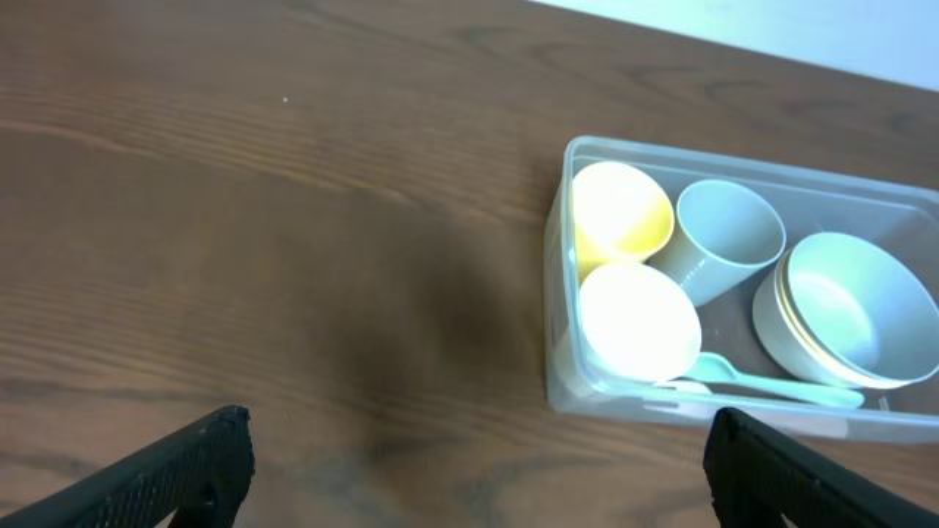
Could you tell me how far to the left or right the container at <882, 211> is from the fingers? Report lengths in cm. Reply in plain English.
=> Laterally, the container at <882, 211> lies away from the gripper tips by 32.5 cm to the right.
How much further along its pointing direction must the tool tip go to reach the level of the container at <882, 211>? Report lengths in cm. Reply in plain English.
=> The fingertips would draw even with the container at <882, 211> after a forward move of 28.6 cm.
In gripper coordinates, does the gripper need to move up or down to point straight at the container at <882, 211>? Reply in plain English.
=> To aim directly at the container at <882, 211>, the end effector must shift, in its own frame, down.
